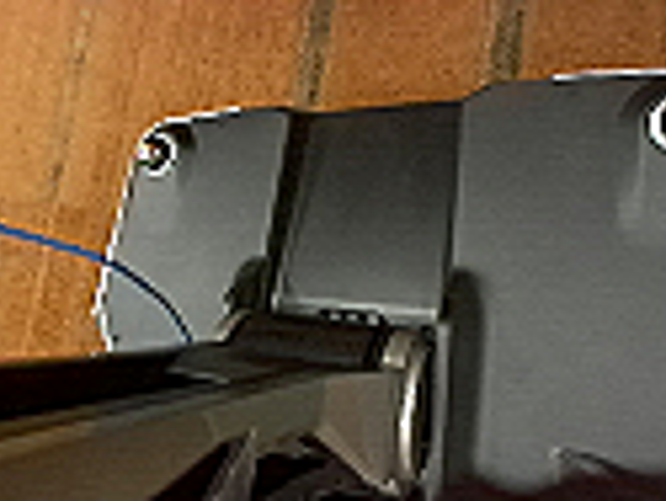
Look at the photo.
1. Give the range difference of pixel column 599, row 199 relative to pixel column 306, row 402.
14 centimeters
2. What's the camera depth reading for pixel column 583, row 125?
40 centimeters
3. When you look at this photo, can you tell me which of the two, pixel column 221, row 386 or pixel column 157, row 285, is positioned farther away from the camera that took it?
Pixel column 157, row 285
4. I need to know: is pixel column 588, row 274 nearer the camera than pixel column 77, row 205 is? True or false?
True
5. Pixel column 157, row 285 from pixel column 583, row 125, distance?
46 centimeters
